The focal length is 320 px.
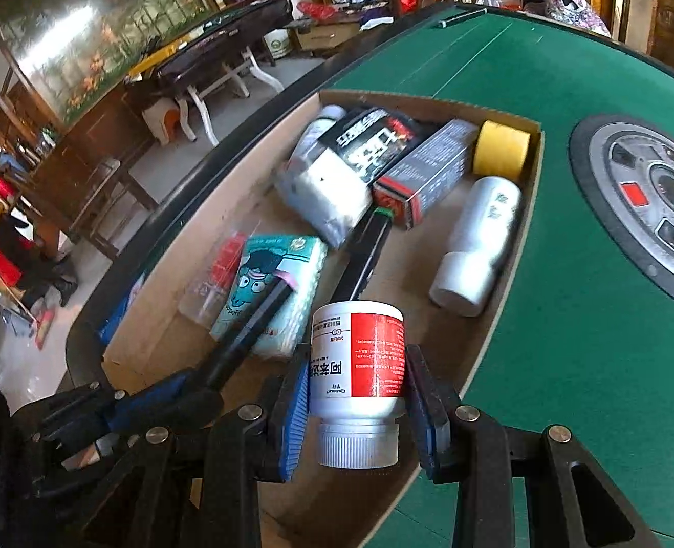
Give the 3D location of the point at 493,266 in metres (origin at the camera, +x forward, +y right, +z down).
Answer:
(0.140, 0.076, -0.004)

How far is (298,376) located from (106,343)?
0.855ft

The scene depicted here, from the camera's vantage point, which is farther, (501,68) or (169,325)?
(501,68)

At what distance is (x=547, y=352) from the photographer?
13.9cm

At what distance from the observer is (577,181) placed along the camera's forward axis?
0.592ft

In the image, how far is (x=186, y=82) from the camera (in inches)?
46.33

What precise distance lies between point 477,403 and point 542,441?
8.0cm

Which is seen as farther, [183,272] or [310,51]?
[310,51]

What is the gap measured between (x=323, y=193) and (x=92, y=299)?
0.303 meters

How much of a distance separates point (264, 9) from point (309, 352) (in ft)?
5.933

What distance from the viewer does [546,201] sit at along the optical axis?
0.182 meters

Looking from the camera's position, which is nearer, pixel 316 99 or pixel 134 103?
pixel 316 99

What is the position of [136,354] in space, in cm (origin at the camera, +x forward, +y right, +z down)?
(20.1, -15.5, 6.1)

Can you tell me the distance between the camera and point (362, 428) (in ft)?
0.304

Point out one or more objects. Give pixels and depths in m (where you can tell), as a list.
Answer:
- green felt table (590, 87): 0.230 m
- grey carton (426, 174): 0.178 m
- black-and-white pouch (343, 164): 0.192 m
- round metal hub (661, 210)
- white pill bottle (356, 369): 0.097 m
- yellow roll (503, 151): 0.167 m

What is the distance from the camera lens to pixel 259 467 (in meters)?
0.067

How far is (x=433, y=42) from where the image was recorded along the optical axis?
35.0 cm

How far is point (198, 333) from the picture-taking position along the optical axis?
205 millimetres
